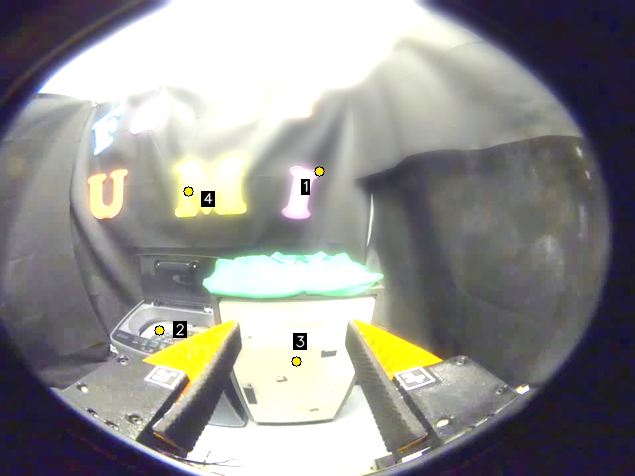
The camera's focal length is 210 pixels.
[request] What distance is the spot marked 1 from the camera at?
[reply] 104.1 centimeters
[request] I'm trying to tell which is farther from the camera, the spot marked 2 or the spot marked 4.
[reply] The spot marked 4
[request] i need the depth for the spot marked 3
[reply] 43.3 centimeters
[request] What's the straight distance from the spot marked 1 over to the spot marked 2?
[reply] 108.1 centimeters
